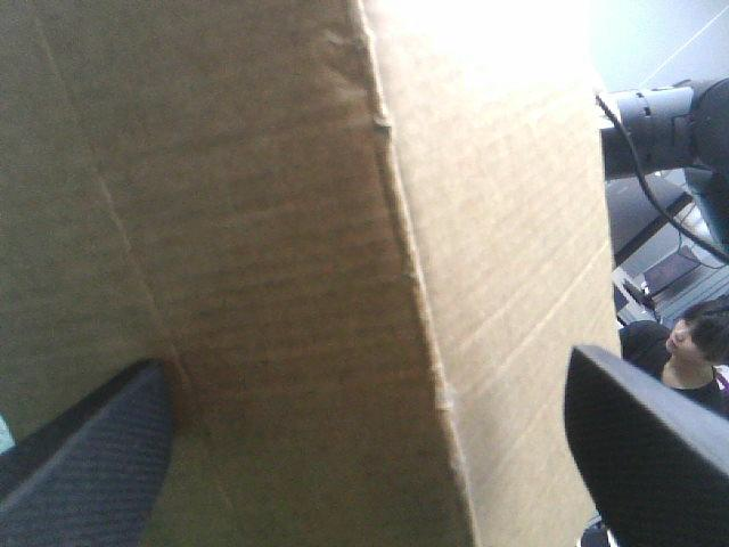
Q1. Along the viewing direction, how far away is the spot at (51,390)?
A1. Depth: 5.0 inches.

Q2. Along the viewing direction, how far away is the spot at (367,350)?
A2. Depth: 4.2 inches.

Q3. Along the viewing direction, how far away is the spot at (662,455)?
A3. Depth: 3.4 inches.

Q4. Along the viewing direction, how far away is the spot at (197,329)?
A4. Depth: 4.5 inches.

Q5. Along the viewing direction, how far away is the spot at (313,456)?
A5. Depth: 4.6 inches.

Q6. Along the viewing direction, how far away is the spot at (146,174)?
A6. Depth: 4.2 inches.

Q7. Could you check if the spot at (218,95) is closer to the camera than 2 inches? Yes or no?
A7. no

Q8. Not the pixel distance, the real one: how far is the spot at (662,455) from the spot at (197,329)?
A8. I get 3.3 inches.

